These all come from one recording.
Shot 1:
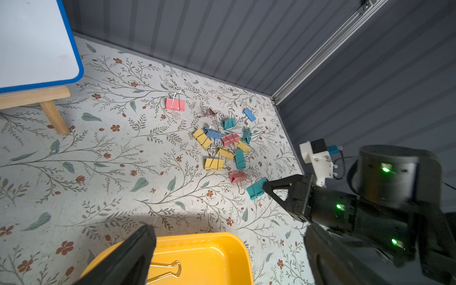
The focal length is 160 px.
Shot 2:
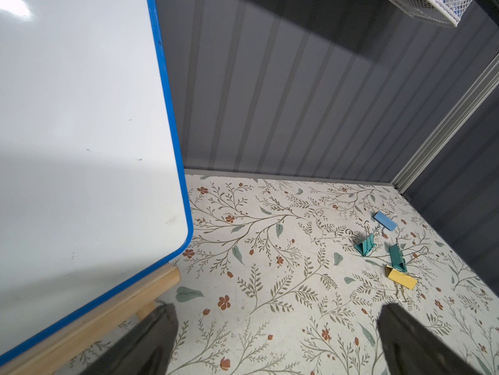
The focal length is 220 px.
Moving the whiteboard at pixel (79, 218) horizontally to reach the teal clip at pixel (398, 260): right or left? right
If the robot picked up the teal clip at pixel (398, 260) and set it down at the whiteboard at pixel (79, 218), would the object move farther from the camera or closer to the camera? closer
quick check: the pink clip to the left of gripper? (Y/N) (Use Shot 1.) N
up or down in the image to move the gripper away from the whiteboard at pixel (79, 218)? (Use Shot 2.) down
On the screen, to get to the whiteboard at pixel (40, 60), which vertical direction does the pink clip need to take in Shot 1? up
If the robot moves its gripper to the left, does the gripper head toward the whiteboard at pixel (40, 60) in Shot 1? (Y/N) Y
